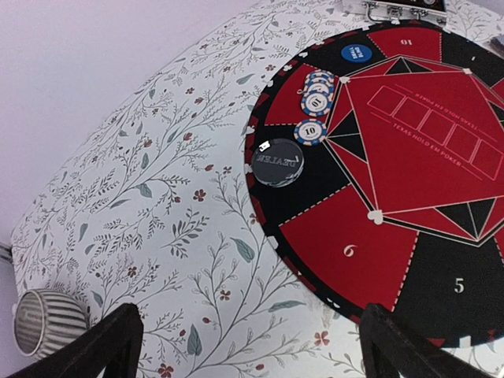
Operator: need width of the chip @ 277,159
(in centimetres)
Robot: About 5.9 cm.
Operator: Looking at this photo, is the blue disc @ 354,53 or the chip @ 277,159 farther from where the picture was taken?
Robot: The blue disc.
